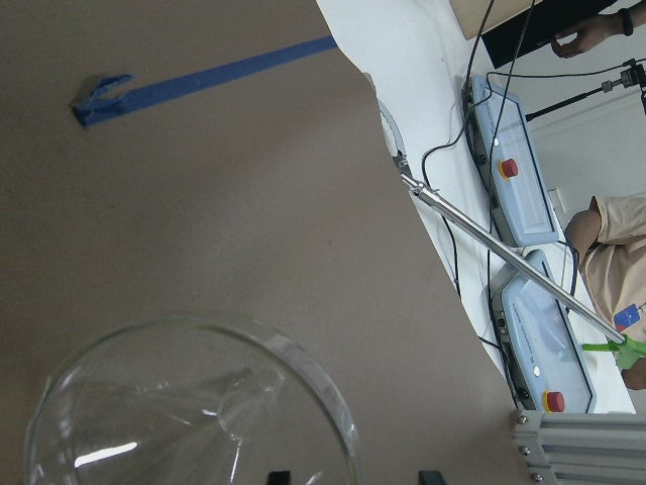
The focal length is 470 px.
**Question:** Of point (317,165) and point (422,87), which is a longer way from the camera?
**Answer:** point (422,87)

**Question:** Need depth of point (626,239) from the camera. I need it in centimetres.
**Answer:** 144.3 cm

**Question:** Depth to point (501,122), please. I need it in centimetres.
**Answer:** 80.8 cm

**Question:** Point (343,56): less than 20 cm from camera? True or false?
**Answer:** false

**Question:** Say the depth of point (150,343). I need it in centimetres.
**Answer:** 20.8 cm

**Question:** Checking: how far is point (501,122) from point (626,239)? I need it in centimetres.
**Answer:** 91.4 cm

**Question:** I'd like to know the distance between point (343,56) and point (422,87). I need it in centimetres.
**Answer:** 35.8 cm

**Question:** I'm checking: point (136,308) further than 14 cm from the camera? True or false?
**Answer:** true

